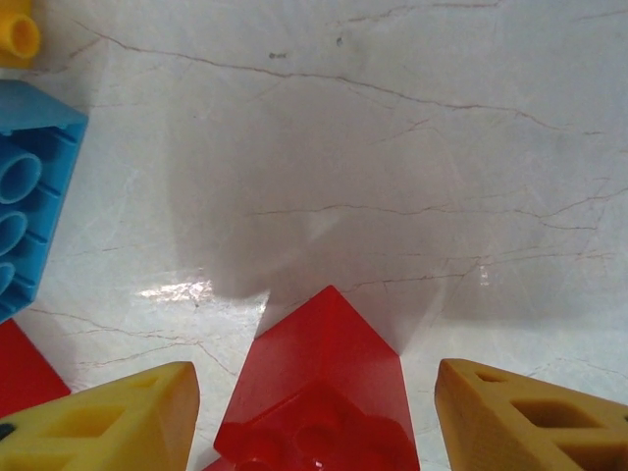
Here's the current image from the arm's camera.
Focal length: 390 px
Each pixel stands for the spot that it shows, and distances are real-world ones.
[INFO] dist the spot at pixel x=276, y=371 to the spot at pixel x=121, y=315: 6.0 centimetres
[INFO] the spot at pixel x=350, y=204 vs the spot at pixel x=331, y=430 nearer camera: the spot at pixel x=331, y=430
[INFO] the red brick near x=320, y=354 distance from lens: 8.0 centimetres
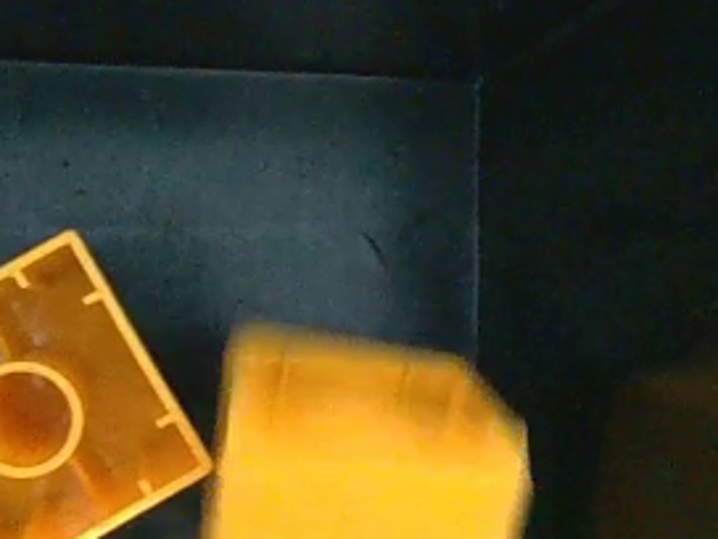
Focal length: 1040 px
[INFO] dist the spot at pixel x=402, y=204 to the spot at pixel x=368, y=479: 6.5 centimetres
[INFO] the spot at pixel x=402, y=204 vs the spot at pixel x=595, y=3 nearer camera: the spot at pixel x=595, y=3
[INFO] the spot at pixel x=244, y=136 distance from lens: 16.2 centimetres
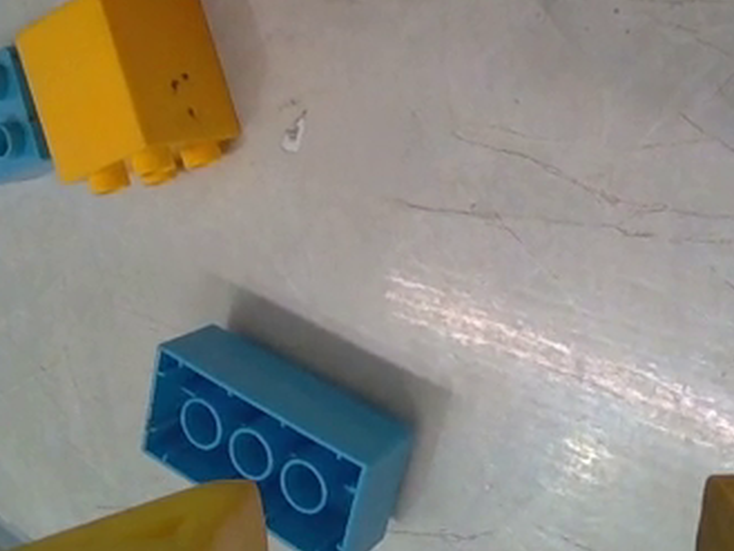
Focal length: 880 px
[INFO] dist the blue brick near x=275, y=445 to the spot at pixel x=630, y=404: 8.2 centimetres
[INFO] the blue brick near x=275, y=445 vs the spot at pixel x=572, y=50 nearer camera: the spot at pixel x=572, y=50
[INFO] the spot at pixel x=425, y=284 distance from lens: 20.4 centimetres
